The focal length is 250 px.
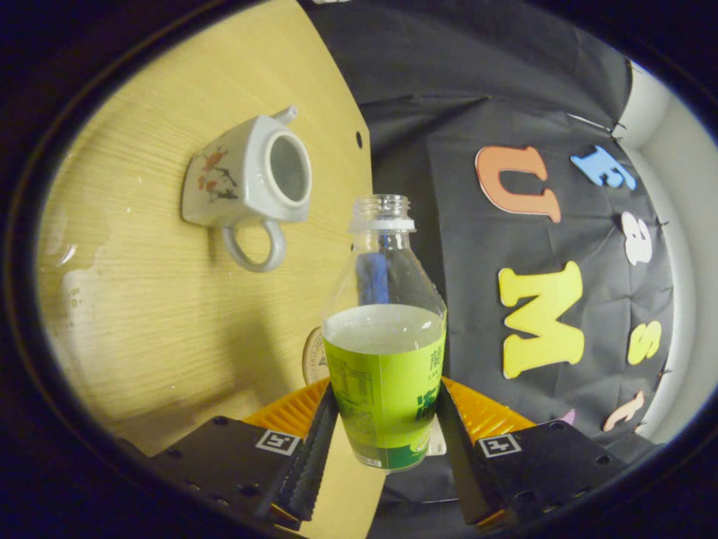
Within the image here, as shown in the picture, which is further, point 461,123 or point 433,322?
point 461,123

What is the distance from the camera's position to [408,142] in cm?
73.9

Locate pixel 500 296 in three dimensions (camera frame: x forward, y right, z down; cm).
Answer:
(58.1, 39.3, 8.4)

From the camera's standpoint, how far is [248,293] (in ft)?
0.640

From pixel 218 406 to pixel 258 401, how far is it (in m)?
0.047

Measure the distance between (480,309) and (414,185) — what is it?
1.541 ft

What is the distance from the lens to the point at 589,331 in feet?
1.619

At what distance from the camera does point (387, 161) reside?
2.415 feet

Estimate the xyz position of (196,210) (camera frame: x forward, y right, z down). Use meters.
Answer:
(0.110, -0.094, -0.038)

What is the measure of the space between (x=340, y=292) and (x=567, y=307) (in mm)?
787

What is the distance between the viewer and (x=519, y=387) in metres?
0.503

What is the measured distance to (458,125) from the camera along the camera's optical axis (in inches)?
28.46

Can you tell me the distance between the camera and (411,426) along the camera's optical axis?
0.320 feet

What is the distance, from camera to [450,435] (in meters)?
0.080

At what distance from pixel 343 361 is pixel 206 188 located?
11.9 cm

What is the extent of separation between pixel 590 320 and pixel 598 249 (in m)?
0.308

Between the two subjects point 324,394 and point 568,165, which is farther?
point 568,165

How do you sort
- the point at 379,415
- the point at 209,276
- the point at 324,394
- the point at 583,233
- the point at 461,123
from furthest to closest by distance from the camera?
the point at 461,123 → the point at 583,233 → the point at 209,276 → the point at 324,394 → the point at 379,415

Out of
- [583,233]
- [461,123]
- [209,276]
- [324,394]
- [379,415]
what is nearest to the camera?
[379,415]

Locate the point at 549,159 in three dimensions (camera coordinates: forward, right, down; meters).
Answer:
(0.642, 0.743, -0.527)

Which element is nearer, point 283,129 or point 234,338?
point 283,129

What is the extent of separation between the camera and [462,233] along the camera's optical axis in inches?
25.21

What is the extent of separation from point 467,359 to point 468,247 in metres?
0.360
